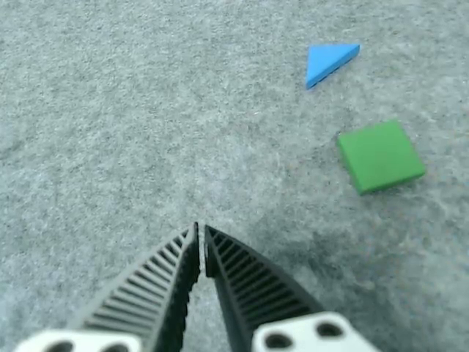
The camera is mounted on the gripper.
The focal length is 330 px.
The green square is approximately 3.7 centimetres in width.
The camera sees the green square at a depth of 18.2 centimetres.
